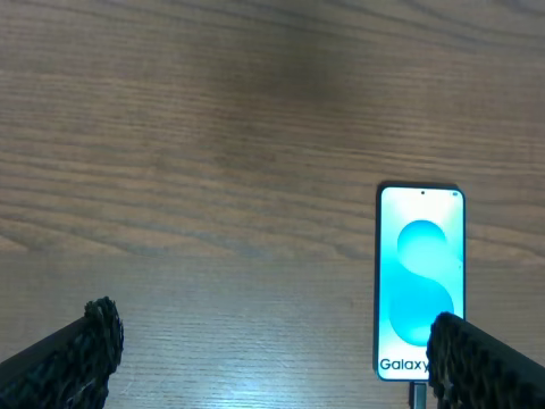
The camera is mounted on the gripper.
(1) Find the left/right offset of the phone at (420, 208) relative to the tips of the gripper. Use centimeters. Leave out the unit. Use signs: + is left.
Solution: -12.1
(2) How far in front of the tool tip does the phone sit along the tool axis, ignoring sideways offset (centimeters)? Leave out the unit.
Solution: 20.3
